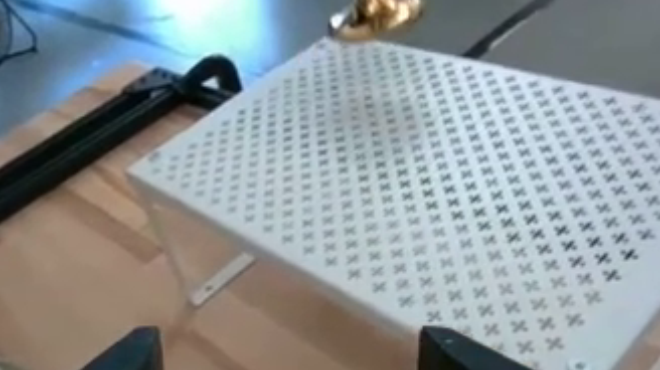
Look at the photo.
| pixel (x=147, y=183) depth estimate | 16.9 in |
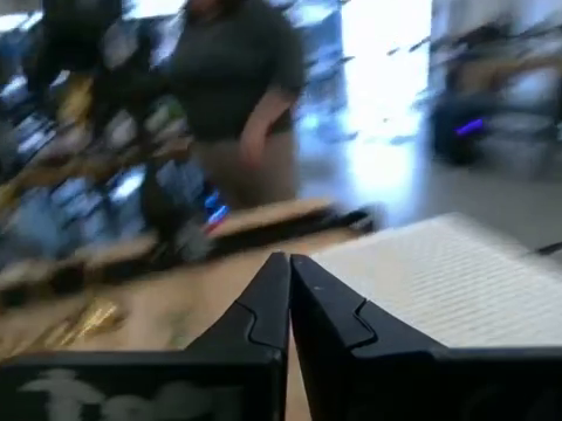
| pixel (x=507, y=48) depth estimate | 126.1 in |
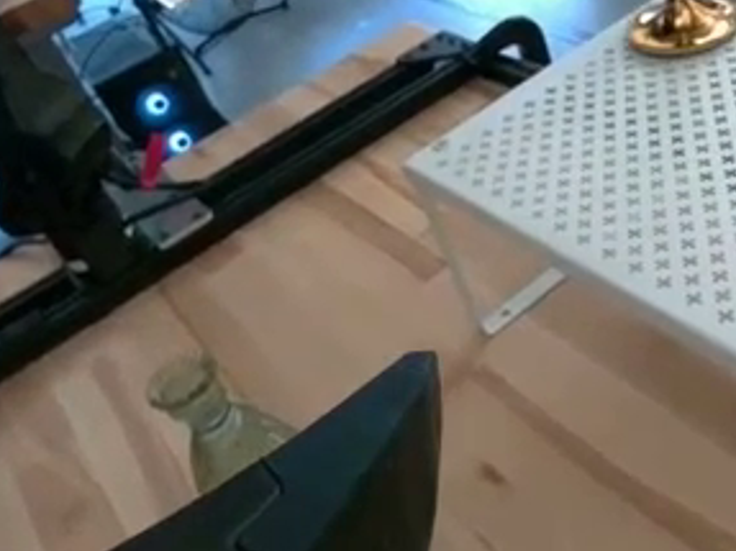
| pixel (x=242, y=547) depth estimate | 2.5 in |
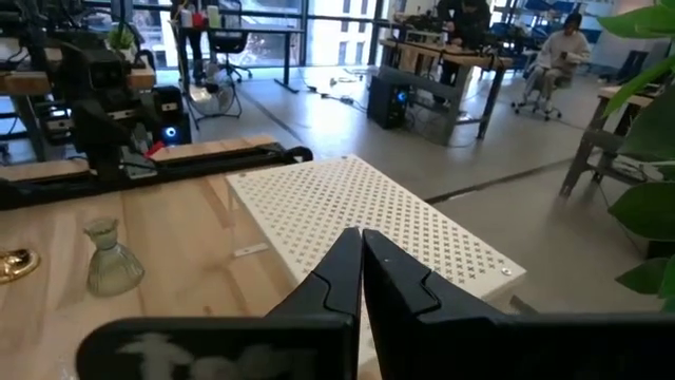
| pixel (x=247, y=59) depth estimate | 190.6 in |
